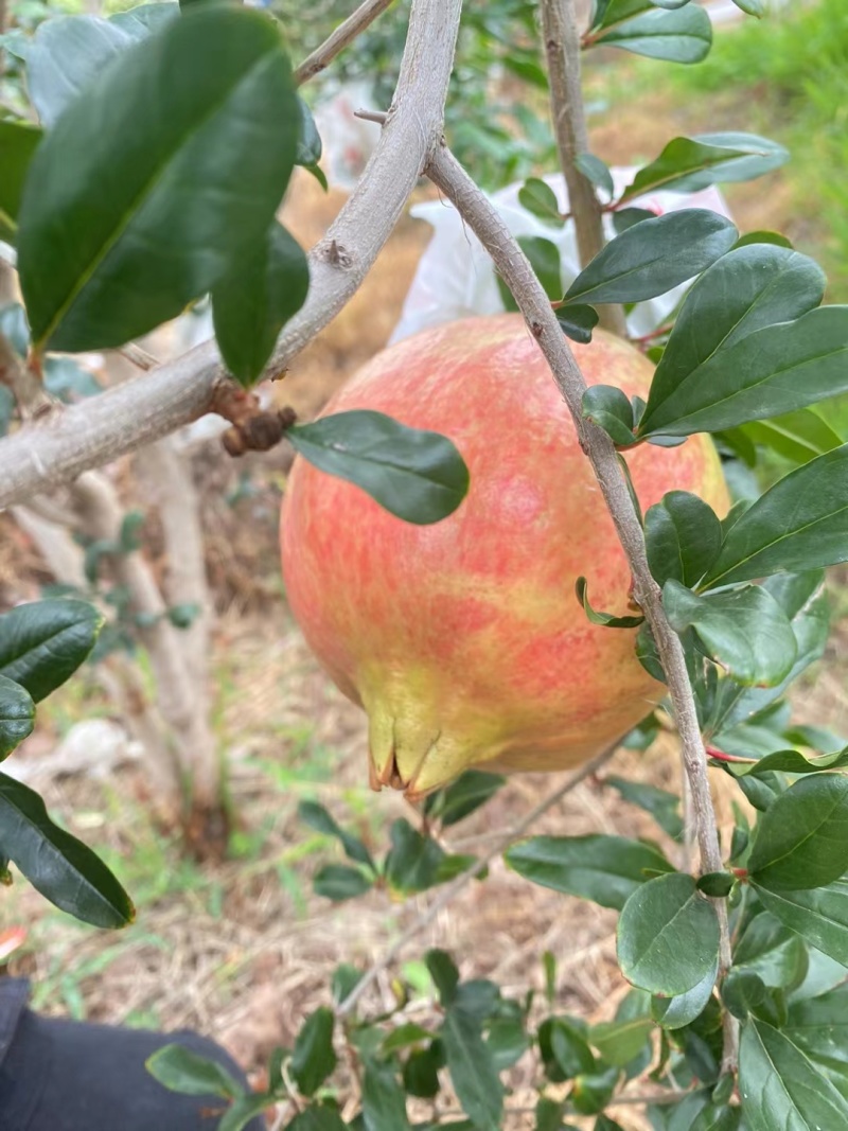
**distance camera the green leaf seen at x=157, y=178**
Roughly 18.1 cm from the viewpoint.

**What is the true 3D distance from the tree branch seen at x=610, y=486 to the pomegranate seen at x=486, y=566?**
4.4 cm or so.

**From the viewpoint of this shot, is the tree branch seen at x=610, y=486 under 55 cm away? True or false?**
true

